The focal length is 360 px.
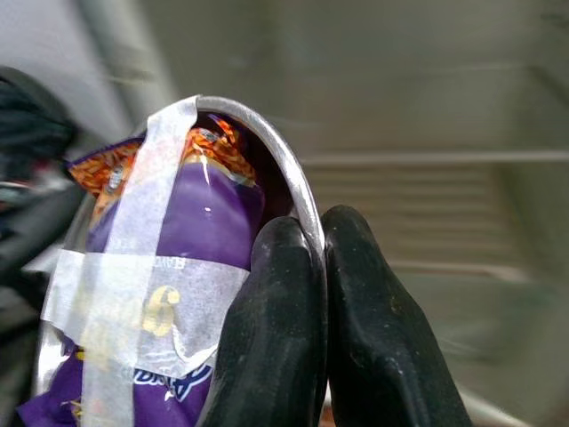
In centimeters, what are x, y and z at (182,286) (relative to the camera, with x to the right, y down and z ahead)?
(-3.0, 2.3, 10.7)

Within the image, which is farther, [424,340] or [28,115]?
[28,115]

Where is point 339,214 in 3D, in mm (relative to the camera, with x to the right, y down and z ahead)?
(15, 1, 92)

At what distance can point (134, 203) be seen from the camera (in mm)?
127

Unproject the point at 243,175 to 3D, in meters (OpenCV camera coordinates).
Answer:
(-0.013, -0.012, 0.124)

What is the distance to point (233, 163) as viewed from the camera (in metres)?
0.123

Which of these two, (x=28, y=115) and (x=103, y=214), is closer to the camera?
(x=103, y=214)

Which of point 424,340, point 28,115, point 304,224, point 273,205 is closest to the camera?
point 424,340

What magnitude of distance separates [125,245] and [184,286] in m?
0.031

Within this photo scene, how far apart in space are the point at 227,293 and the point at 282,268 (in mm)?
44

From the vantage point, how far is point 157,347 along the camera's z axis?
10.5 cm

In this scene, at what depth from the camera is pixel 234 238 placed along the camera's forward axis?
0.371ft

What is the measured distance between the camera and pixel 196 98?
0.432 feet

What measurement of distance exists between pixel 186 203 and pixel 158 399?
5.8cm

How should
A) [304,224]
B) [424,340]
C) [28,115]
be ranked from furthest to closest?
1. [28,115]
2. [304,224]
3. [424,340]

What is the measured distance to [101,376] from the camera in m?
0.113

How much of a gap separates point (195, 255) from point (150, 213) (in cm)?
2.5

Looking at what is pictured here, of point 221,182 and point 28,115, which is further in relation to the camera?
point 28,115

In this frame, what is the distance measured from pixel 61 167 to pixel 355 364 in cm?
89.4

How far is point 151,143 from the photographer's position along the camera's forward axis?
135 millimetres

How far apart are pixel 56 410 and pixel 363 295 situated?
0.441 ft

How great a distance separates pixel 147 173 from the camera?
0.423ft

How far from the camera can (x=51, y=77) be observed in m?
0.877
